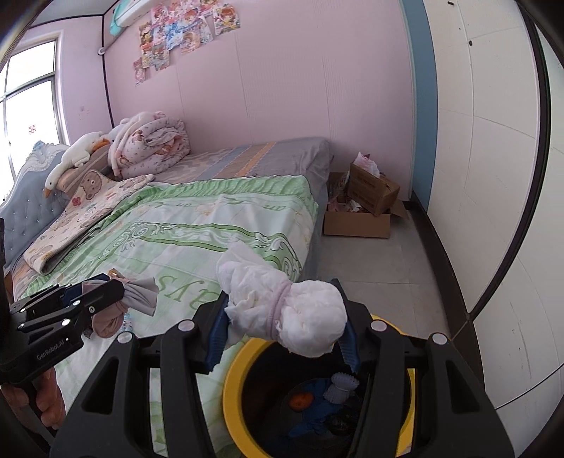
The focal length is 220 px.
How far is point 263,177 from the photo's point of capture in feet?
2.768

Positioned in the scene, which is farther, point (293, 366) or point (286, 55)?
point (286, 55)

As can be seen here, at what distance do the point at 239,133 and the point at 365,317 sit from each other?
171.3 centimetres

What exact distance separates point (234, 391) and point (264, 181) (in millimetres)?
670

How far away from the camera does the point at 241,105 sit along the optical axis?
1.420m

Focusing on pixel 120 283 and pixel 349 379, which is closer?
pixel 120 283

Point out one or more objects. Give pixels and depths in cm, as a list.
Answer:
- white paper wad (282, 310): 8.4 cm
- yellow bin (234, 388): 22.3 cm

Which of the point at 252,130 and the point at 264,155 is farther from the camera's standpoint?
the point at 252,130

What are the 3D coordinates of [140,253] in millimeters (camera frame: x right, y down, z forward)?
(-398, 70, 506)

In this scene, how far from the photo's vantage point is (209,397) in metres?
0.206

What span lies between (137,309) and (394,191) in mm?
1372

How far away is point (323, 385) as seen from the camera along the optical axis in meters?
0.404

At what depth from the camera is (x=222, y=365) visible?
248 mm

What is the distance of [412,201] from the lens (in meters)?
1.385

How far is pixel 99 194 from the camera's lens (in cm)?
115.0

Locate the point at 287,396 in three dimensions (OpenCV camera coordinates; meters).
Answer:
(0.009, 0.387, 0.386)

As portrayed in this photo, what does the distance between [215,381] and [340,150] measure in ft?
4.978

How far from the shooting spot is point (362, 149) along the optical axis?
54.51 inches
